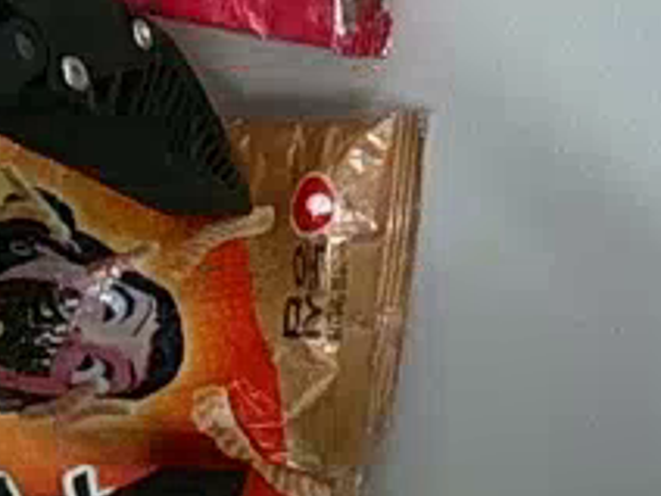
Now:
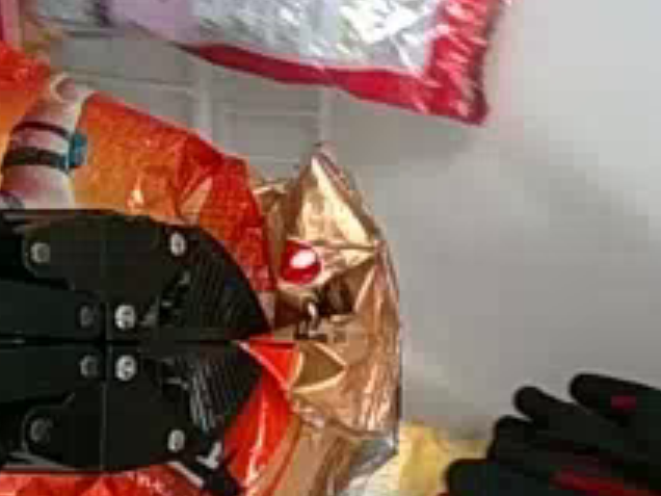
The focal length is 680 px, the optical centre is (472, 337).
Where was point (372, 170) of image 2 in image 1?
hidden
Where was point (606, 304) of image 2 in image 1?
[636, 407]
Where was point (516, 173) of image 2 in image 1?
[452, 154]
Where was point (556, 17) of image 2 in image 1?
out of view
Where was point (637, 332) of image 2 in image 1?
out of view
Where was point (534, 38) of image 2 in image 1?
out of view
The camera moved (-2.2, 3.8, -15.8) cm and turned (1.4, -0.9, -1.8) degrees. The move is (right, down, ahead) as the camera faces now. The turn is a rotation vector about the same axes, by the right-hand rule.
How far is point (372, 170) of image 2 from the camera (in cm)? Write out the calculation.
In image 1: hidden, so can't triangulate
Depth by eye: about 36.3 cm
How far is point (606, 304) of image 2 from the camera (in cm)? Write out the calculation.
In image 1: (636, 407)
Lens distortion: small
Corrected for the turn = (636, 407) rotated by (-1.4, 0.9, 1.8) degrees = (645, 429)
Parallax in y = 429 - 304 = 125 px
Pixels from centre = 429 - 337 = 92 px
Depth = (focal length * move down - pixels from centre * move ahead) / parallax = (680 * 3.8 - 92 * (-15.8)) / 125 = (2584 - (-1453.6)) / 125 = 4037.6 / 125 = 32.3 cm
